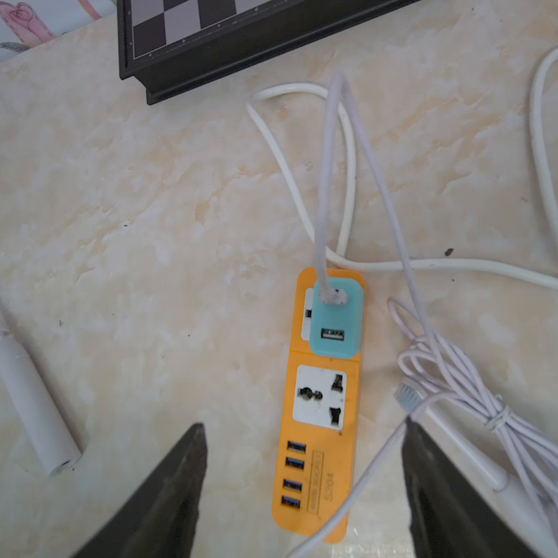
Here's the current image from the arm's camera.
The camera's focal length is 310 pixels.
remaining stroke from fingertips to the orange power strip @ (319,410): 82 mm.
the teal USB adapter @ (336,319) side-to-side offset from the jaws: 16 mm to the right.
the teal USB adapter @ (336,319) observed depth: 169 mm.
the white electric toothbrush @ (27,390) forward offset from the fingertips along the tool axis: 137 mm.
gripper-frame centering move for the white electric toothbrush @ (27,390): 248 mm to the left; 127 mm down.
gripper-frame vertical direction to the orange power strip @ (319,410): Down.
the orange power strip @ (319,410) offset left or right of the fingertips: 9 mm to the right.
